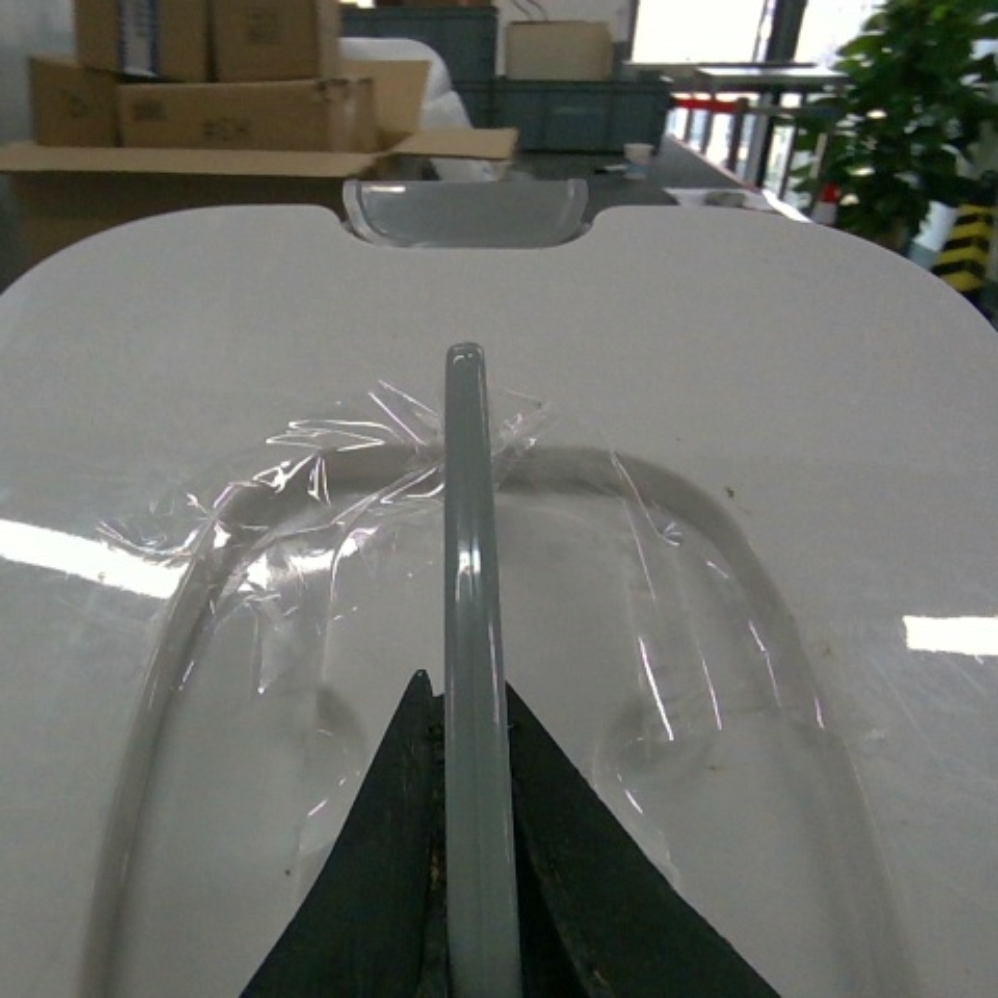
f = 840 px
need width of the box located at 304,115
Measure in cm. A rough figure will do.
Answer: ~7 cm
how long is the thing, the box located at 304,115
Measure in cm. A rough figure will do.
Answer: ~30 cm
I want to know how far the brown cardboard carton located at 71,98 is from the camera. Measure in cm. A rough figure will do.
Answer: ~100 cm
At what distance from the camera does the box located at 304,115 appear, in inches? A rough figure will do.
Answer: ~37 in
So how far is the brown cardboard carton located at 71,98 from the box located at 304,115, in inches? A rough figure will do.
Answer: ~11 in
